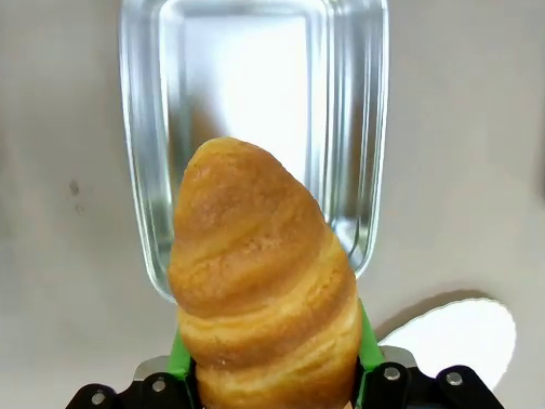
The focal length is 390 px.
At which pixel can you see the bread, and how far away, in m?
(261, 282), 0.100 m

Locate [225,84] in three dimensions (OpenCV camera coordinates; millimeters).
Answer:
(-27, -72, 226)

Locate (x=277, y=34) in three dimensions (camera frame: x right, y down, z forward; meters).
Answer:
(0.004, -0.102, 0.221)

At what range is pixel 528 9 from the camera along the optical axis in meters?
0.244

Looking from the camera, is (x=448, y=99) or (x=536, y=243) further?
(x=536, y=243)

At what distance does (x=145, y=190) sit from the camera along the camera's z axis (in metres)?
0.197

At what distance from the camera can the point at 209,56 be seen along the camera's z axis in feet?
0.716

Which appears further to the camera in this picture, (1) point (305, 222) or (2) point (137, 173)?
(2) point (137, 173)

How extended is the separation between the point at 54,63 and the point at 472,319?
1.302ft

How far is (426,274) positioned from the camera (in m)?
0.310

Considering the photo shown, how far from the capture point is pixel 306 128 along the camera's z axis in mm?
246

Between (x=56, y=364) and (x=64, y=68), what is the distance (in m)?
0.234

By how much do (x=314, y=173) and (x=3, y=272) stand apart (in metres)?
0.236

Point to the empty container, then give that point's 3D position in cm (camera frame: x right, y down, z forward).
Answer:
[254, 87], at (-1.0, -7.1, 23.0)

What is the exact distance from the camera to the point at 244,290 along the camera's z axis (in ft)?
0.330

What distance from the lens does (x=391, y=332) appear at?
0.310 m

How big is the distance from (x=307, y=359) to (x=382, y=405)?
26 millimetres

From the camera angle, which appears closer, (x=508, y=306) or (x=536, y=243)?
(x=536, y=243)

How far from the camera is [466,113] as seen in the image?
0.873 ft
